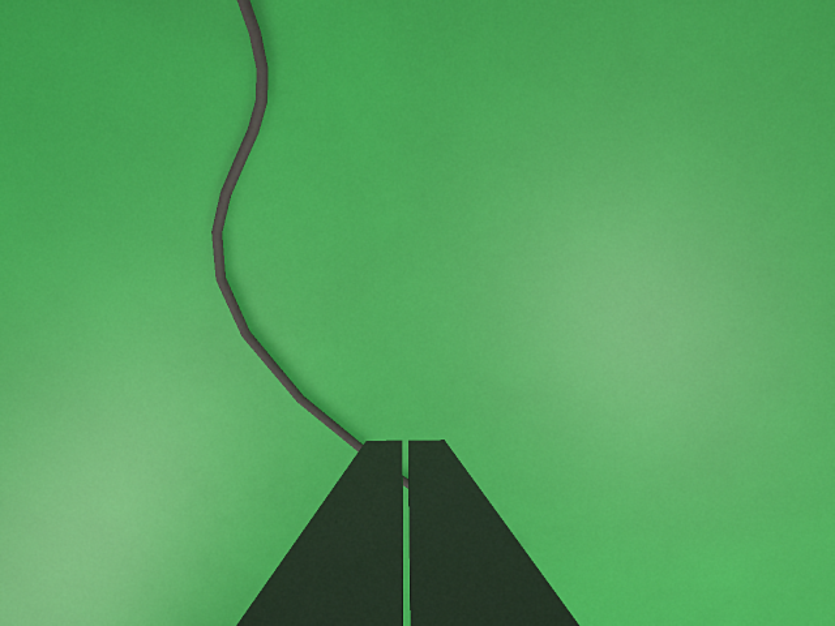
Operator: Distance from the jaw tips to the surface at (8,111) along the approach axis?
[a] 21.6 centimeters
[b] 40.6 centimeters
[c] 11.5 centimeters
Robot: c
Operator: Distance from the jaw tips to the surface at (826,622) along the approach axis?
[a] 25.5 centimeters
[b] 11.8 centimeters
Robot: b
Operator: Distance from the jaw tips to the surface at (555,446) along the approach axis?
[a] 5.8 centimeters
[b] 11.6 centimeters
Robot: b
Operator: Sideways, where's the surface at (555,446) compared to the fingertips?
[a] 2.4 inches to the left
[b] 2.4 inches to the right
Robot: b
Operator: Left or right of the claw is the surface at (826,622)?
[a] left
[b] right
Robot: b
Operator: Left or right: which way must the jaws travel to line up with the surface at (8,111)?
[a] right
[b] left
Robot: b
